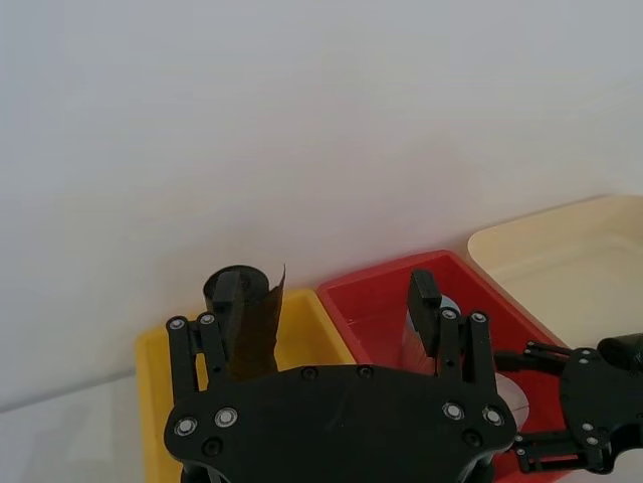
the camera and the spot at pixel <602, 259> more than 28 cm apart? yes
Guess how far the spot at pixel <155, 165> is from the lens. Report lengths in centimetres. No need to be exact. 32 cm
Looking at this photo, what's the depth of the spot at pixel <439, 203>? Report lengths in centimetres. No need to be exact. 48 cm
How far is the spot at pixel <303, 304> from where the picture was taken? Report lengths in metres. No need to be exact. 0.44 m
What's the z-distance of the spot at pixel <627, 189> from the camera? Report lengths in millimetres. 625 mm
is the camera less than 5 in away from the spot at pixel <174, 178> no
